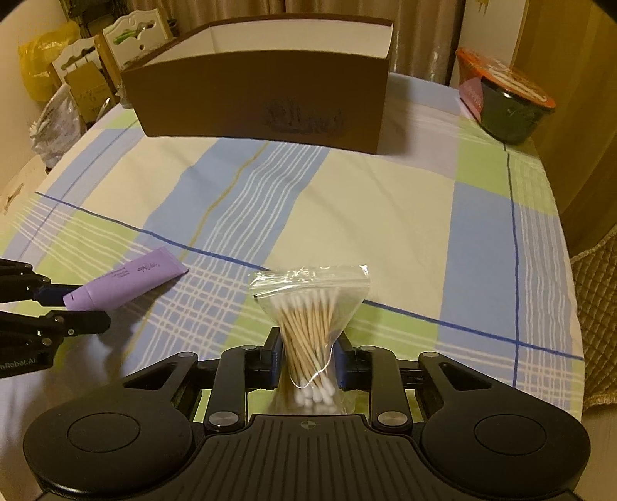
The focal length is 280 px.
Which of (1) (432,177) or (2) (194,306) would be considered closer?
(2) (194,306)

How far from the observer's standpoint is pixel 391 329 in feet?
0.64

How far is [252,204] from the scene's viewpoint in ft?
0.85

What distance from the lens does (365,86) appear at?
0.22 metres

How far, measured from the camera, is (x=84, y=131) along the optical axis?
80.2 centimetres

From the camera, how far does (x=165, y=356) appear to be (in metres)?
0.19

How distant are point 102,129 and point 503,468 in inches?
24.35

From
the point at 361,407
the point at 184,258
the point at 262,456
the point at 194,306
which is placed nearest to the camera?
the point at 262,456

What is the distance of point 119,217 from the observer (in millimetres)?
266

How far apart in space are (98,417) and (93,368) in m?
0.20

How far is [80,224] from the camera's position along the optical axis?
26.7 cm

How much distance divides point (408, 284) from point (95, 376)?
26.5cm

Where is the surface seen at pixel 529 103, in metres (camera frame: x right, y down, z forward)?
(0.268, -0.198, 0.229)

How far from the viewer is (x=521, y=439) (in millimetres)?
39

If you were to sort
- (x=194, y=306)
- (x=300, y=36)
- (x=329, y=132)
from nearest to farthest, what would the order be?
1. (x=194, y=306)
2. (x=329, y=132)
3. (x=300, y=36)

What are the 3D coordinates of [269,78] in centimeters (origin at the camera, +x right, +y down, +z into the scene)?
(-3.8, -18.6, 24.0)

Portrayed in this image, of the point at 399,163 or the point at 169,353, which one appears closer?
the point at 169,353

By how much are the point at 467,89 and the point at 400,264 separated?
1.094 ft

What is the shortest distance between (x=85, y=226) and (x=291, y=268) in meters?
0.26

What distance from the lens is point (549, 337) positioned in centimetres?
17.6

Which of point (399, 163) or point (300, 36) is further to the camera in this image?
point (300, 36)

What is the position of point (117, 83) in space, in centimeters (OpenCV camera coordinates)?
(-71.3, -68.7, 73.5)

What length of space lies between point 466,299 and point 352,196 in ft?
0.45
